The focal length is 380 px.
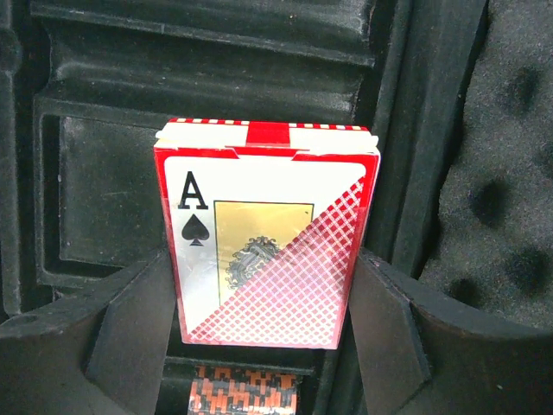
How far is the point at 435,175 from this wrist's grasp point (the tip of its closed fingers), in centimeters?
9.6

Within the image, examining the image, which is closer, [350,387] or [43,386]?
[43,386]

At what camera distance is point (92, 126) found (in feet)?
0.706

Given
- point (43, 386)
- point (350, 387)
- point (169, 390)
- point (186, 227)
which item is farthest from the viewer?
point (169, 390)

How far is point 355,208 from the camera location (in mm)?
114

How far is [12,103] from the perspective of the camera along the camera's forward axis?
0.584 feet

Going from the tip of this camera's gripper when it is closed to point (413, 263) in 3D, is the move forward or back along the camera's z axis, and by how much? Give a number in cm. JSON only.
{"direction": "forward", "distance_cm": 4.5}

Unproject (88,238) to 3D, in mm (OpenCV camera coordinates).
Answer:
(-119, 19, 235)

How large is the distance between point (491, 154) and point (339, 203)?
10.4 centimetres

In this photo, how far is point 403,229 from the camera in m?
0.188

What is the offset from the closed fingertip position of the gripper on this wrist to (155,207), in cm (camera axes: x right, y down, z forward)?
(-7.0, -1.8, 8.5)

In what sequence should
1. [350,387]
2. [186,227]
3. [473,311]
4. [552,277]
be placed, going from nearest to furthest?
[473,311], [186,227], [552,277], [350,387]

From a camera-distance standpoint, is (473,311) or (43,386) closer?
(43,386)

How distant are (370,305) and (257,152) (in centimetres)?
6.0

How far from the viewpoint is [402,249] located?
191 mm

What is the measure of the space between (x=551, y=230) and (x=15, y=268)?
0.264 meters

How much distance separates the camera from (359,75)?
208mm

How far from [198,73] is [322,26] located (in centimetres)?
7.5

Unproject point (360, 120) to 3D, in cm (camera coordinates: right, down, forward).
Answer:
(4.8, -5.0, 21.6)

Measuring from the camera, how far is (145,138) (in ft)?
0.728

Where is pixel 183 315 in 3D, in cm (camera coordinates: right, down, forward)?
(-3.5, 4.1, 14.2)

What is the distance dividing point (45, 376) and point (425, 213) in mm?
171

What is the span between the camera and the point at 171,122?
0.376 feet

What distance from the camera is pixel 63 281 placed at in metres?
0.225

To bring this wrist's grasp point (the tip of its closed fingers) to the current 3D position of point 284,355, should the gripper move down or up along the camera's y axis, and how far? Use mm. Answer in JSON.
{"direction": "down", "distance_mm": 82}

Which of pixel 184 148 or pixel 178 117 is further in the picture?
pixel 178 117
